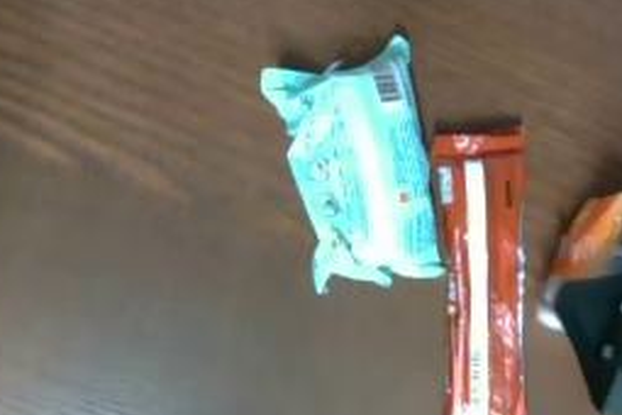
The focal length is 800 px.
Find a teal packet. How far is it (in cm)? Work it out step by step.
Pixel: (345, 108)
Endpoints: (293, 177), (425, 155)
Apparent size = √((425 - 293)² + (177 - 155)²) = 134 px
Real size ≈ 6.8 cm
Depth = focal length · real size / apparent size = 800 · 6.8 / 134 = 40.6 cm
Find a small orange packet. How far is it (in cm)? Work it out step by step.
Pixel: (476, 159)
Endpoints: (449, 301), (522, 299)
Apparent size = √((522 - 449)² + (301 - 299)²) = 73 px
Real size ≈ 3.8 cm
Depth = focal length · real size / apparent size = 800 · 3.8 / 73 = 41.6 cm
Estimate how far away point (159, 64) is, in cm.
41.2
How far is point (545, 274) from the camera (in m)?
0.441
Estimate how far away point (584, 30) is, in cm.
43.5
